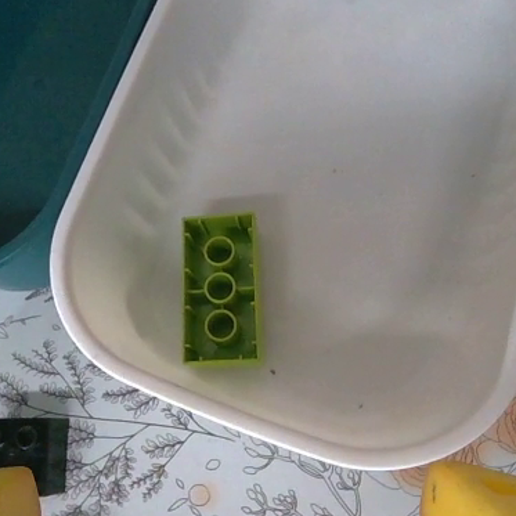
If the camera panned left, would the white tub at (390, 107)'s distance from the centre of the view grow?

yes

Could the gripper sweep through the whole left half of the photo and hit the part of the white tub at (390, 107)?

no

